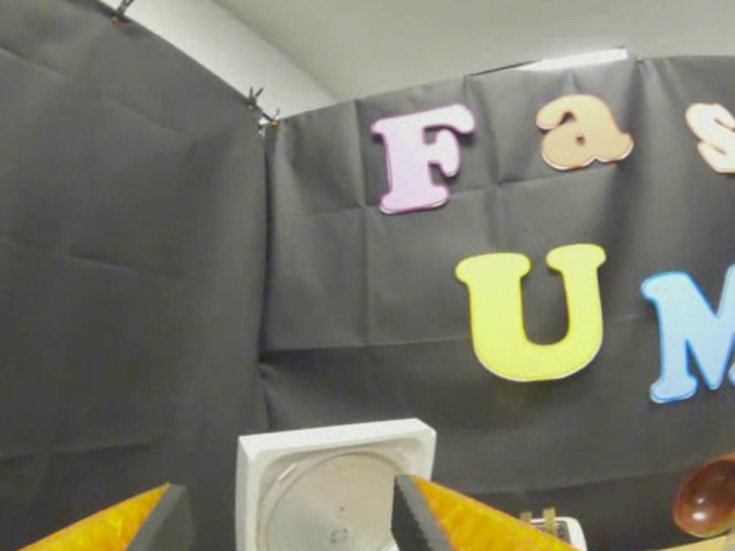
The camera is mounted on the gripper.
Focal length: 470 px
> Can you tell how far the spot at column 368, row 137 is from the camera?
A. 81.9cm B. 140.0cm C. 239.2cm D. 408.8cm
B.
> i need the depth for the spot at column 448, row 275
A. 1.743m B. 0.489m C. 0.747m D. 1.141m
D.
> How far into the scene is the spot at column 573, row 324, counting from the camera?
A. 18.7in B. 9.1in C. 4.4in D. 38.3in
D.
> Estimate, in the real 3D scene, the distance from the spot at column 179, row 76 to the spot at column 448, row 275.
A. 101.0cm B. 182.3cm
A.
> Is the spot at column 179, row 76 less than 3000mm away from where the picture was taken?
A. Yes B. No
A.
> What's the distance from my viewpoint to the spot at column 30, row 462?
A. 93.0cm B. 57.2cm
B.
